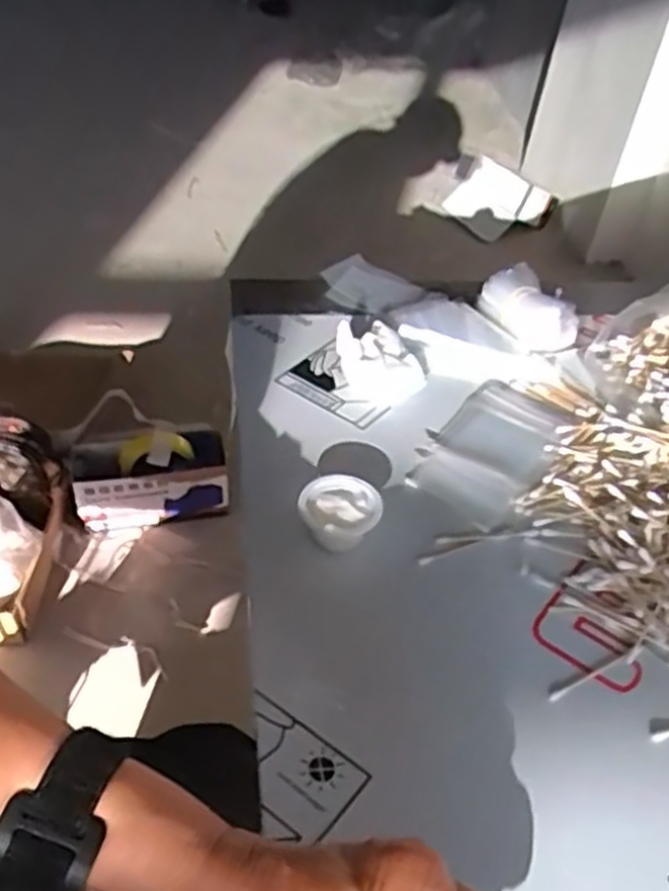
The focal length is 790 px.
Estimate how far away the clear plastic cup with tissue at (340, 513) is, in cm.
53.9
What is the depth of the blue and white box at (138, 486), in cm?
114.1
